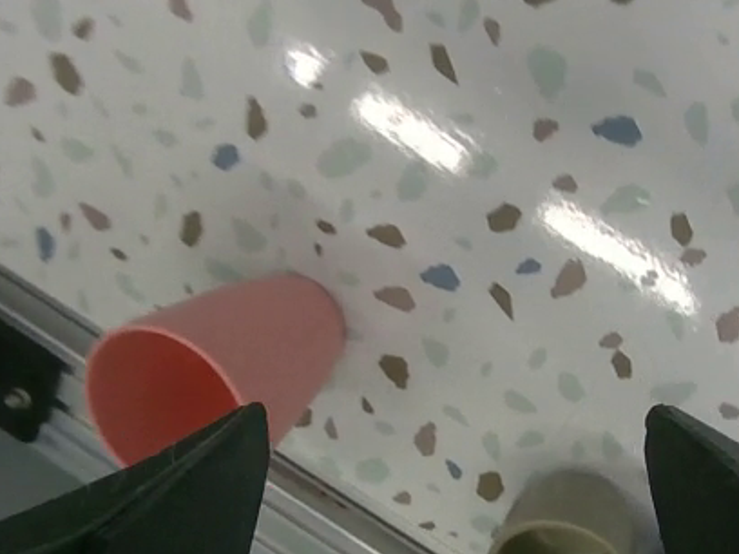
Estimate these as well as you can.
Checking alignment with the red cup seen at [263, 343]: does the arm go left or right?
A. right
B. left
Answer:
B
fingertips to the red cup seen at [263, 343], forward component along the tool axis only?
A. 0.21 meters
B. 0.10 meters
Answer:
B
distance camera the beige cup seen at [566, 547]
A. 0.09 meters
B. 0.70 meters
C. 0.36 meters
D. 0.18 meters
Answer:
C
What is the lateral distance, with direction, from the gripper tips to the beige cup seen at [566, 547]?
A. 0.05 meters to the right
B. 0.05 meters to the left
Answer:
A
